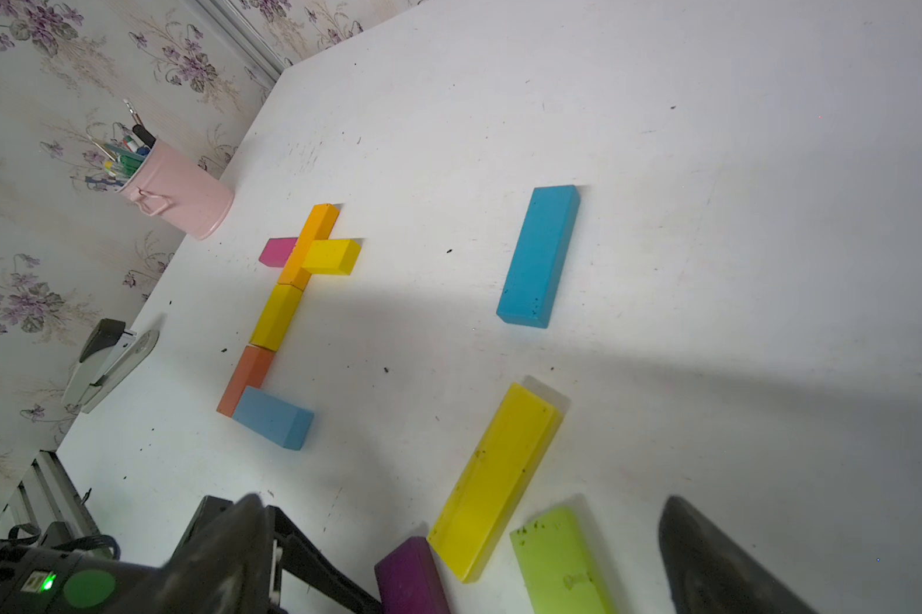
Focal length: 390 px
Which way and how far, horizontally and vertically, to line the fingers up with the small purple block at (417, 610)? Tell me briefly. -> 1.8 centimetres to the left and 13.1 centimetres down, roughly.
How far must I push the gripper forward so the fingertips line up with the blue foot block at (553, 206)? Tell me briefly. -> The blue foot block at (553, 206): 19.1 centimetres.
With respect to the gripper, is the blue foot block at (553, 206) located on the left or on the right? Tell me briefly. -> Right!
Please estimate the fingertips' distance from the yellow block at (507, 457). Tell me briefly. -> Around 11.5 centimetres, I'd say.
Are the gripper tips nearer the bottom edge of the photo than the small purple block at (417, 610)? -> No.
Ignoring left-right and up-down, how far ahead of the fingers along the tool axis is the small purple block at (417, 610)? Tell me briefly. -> Around 4.6 centimetres to go.
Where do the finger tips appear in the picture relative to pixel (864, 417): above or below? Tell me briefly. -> The finger tips appear below pixel (864, 417) in the picture.
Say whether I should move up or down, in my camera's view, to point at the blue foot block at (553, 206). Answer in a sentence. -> Go up.
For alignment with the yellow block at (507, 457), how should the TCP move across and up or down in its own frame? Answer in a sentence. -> To center the yellow block at (507, 457) on the tool axis, the gripper moves 2.7 centimetres to the right and 7.4 centimetres down.
